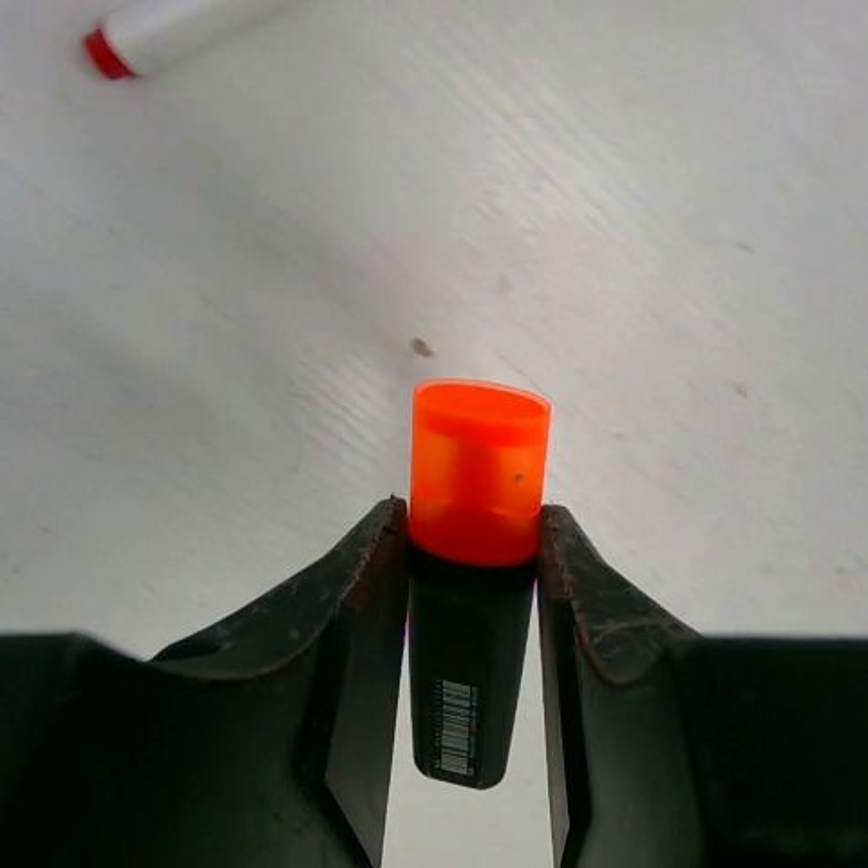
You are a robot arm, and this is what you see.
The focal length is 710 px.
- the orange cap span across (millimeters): 24
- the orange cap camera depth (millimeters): 125
